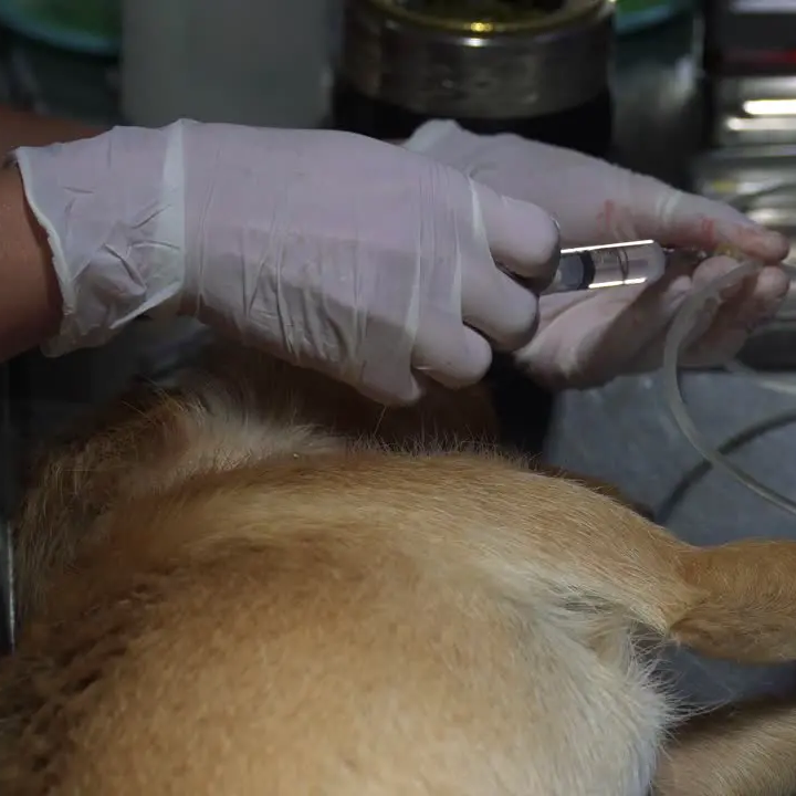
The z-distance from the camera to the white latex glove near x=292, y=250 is 72 cm.
